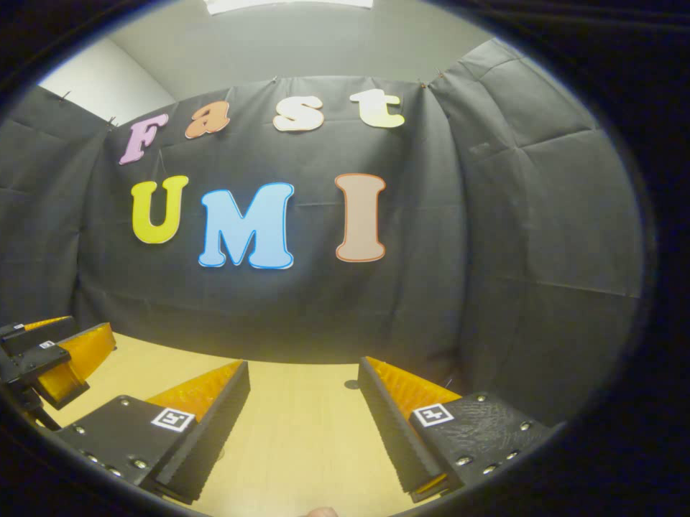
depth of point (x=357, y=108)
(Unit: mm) 745 mm
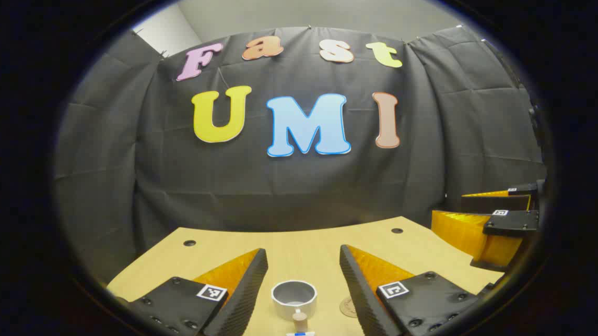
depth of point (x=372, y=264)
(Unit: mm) 91 mm
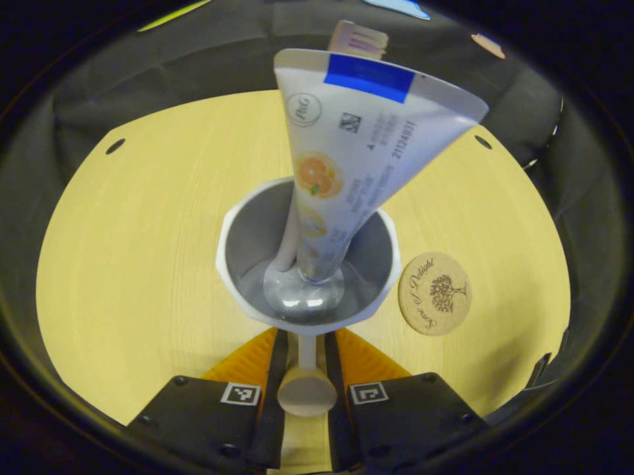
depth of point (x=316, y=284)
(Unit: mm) 145 mm
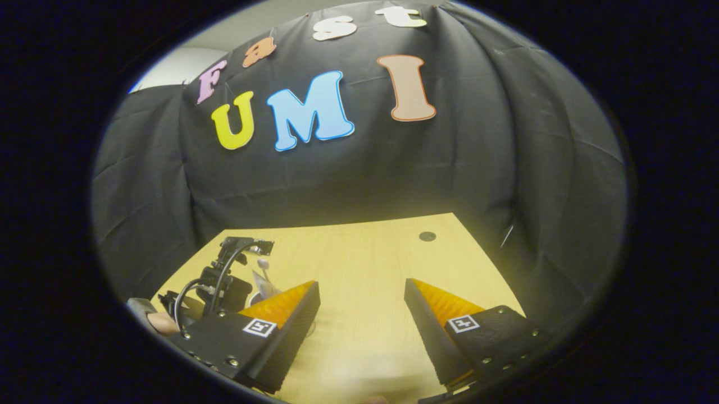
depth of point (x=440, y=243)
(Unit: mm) 475 mm
